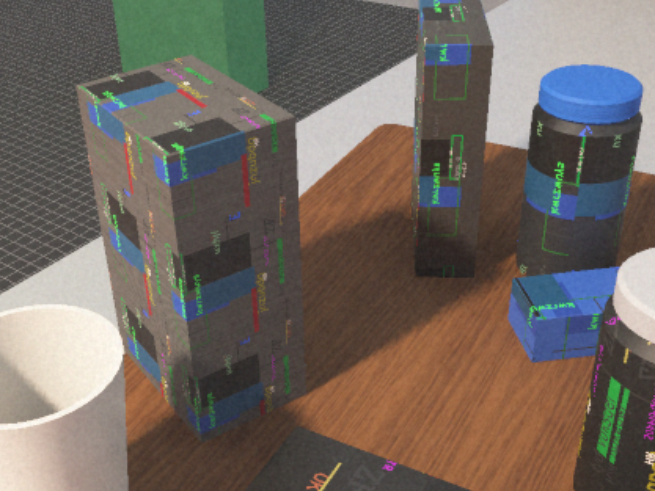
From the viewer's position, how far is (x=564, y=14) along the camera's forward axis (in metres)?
1.037

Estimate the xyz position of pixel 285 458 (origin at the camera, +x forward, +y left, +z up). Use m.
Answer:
(0.444, 0.020, -0.103)

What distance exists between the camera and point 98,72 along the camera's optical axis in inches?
108.76

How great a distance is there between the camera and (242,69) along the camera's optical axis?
8.245ft

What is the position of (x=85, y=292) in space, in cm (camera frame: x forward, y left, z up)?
(60.2, 15.9, -3.1)

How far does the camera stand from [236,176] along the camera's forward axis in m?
0.418

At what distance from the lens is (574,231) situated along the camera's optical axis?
0.562 m

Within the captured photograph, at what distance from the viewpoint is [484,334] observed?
1.828 ft

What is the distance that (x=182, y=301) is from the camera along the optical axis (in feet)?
1.423

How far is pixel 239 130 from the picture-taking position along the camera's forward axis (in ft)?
1.346

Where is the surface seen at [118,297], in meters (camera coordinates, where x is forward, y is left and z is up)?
(0.521, 0.118, -0.029)

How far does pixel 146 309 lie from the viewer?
484 millimetres
